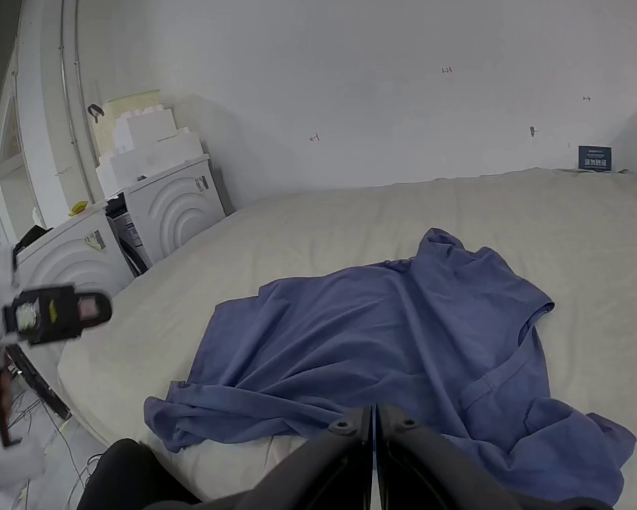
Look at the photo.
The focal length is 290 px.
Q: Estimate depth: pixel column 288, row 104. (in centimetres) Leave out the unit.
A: 131.3
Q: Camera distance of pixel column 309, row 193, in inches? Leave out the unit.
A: 53.2
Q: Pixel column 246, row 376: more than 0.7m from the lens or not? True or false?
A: false
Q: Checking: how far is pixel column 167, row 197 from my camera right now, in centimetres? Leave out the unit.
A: 125.4
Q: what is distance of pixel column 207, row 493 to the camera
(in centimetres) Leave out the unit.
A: 25.2
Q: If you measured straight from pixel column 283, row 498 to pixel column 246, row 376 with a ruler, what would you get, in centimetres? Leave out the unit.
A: 36.9
